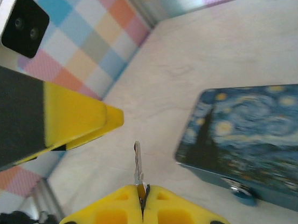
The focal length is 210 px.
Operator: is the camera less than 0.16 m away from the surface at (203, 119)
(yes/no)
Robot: no
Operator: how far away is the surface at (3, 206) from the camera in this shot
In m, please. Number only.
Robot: 0.652
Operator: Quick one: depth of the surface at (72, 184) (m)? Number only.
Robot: 0.562
